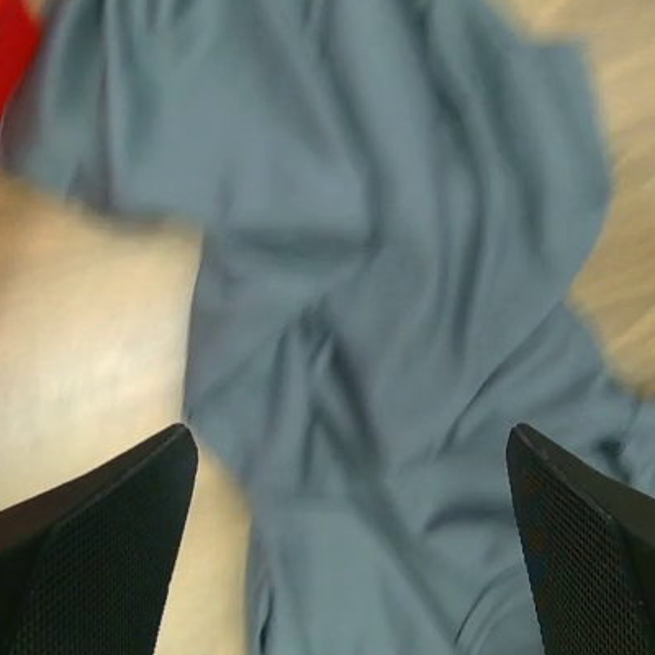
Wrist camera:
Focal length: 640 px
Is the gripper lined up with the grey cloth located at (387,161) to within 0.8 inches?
No.

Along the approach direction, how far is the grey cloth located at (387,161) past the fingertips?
174 millimeters.

